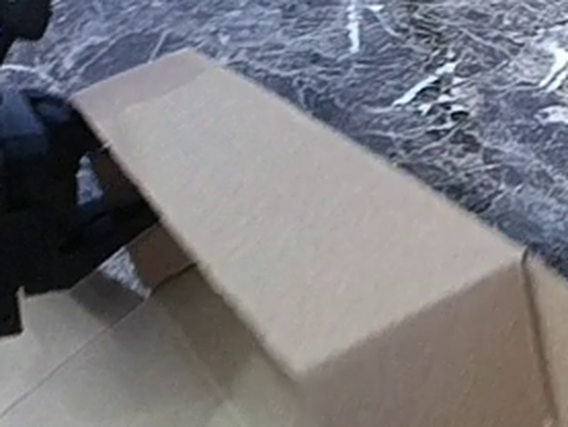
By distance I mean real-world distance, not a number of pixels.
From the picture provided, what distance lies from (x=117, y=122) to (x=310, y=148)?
2.85 inches

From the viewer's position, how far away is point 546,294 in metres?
0.121

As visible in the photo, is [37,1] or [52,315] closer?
[37,1]

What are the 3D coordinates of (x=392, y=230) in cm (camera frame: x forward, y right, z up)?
(13.6, 2.1, -0.3)

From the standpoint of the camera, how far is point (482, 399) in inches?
4.96

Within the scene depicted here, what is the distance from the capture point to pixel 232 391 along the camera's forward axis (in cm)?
24.5

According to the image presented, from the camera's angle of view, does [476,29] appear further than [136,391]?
Yes

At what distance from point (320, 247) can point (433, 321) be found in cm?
2.9

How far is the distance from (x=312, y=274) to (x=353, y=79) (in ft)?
0.819

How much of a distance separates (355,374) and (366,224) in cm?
3.6

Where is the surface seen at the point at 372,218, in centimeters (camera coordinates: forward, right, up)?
(14.1, 1.8, -0.1)

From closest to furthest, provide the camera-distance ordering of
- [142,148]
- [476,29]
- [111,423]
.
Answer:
[142,148] < [111,423] < [476,29]

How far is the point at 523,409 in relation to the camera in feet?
0.430

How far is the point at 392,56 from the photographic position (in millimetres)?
365

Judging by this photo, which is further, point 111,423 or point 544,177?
point 544,177

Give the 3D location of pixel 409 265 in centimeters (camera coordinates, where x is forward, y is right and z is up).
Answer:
(12.7, 2.3, -0.9)

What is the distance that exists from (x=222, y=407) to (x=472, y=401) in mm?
135

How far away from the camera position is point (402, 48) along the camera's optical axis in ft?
1.200

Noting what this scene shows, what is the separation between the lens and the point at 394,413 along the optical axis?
117 millimetres

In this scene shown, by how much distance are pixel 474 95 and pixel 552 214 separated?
0.270 ft

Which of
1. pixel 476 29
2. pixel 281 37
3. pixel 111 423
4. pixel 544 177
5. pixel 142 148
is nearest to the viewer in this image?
pixel 142 148

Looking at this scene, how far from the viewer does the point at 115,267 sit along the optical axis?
0.318 meters

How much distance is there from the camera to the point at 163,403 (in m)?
0.254
